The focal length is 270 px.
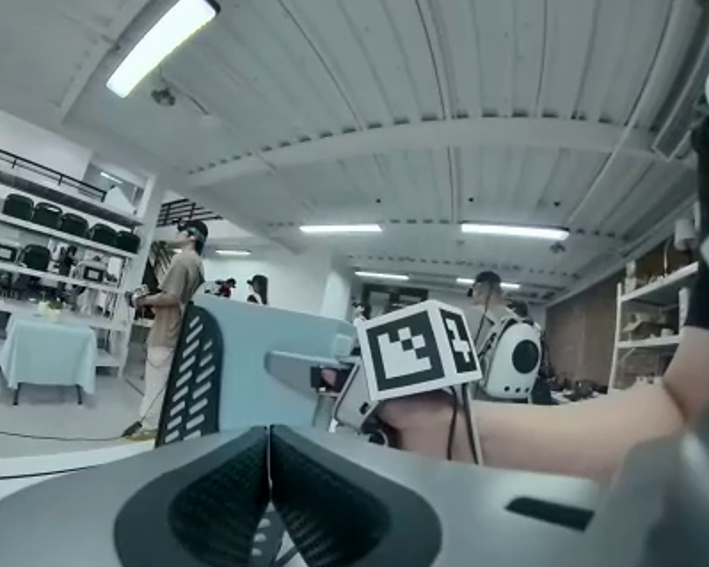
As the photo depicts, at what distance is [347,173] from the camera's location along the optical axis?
3.08 m

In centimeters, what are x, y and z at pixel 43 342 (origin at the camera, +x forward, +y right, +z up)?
(99.1, -205.6, -39.1)

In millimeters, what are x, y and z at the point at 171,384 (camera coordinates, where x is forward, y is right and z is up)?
(322, -268, -156)

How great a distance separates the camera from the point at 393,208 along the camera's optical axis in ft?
12.53

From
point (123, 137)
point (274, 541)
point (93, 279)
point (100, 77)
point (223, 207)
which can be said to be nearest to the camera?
point (274, 541)

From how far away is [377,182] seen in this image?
321.2cm

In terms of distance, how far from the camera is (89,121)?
182.0 centimetres

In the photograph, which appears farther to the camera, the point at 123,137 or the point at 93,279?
the point at 123,137

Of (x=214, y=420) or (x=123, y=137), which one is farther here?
(x=123, y=137)

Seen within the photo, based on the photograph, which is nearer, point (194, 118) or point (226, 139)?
point (194, 118)

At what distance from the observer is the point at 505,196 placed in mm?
3065

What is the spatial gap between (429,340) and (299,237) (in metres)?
4.86

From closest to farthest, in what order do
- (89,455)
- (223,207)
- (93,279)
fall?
(89,455) < (93,279) < (223,207)

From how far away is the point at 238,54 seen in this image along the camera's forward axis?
1.50 m

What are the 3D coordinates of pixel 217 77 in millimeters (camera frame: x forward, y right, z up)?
(1683, -969, 1715)

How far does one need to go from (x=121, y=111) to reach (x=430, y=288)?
5.76 m

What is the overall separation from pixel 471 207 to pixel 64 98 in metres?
4.66

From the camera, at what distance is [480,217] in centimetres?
366.8

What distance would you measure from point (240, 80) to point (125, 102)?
129.8 cm

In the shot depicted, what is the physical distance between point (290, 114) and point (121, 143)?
219.6 cm

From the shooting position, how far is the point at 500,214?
3.47m

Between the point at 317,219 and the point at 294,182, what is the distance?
1180 mm

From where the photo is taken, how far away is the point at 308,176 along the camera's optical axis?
3.23 meters
